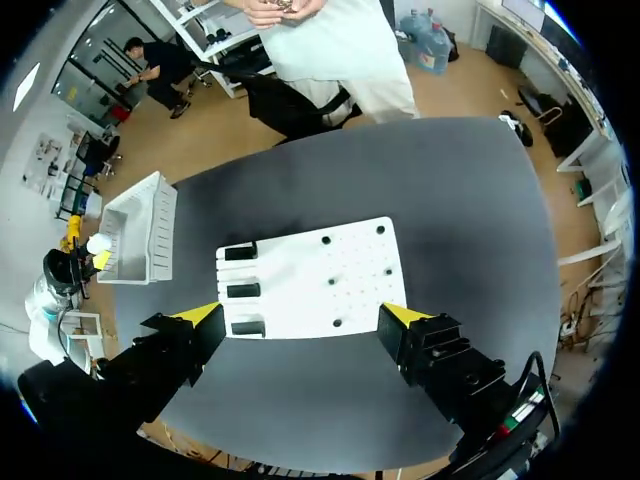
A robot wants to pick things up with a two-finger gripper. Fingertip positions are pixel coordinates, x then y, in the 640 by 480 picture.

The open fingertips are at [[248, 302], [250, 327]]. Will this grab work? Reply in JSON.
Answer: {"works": false, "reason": "misses"}

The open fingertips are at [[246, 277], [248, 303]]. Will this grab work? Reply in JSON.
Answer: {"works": true}

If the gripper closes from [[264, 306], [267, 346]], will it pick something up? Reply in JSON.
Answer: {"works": false, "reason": "slips"}

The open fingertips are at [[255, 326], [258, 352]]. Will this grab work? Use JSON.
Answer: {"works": false, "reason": "finger_hits_object"}

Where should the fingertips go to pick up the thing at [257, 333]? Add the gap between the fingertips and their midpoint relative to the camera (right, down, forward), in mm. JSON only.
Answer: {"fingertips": [[249, 315], [253, 341]], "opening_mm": 45, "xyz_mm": [-90, 151, 302]}

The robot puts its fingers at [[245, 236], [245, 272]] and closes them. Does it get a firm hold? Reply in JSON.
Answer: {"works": true}

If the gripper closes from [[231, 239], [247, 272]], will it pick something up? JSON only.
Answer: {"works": true}

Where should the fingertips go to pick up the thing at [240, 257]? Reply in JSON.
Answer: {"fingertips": [[245, 241], [247, 266]]}

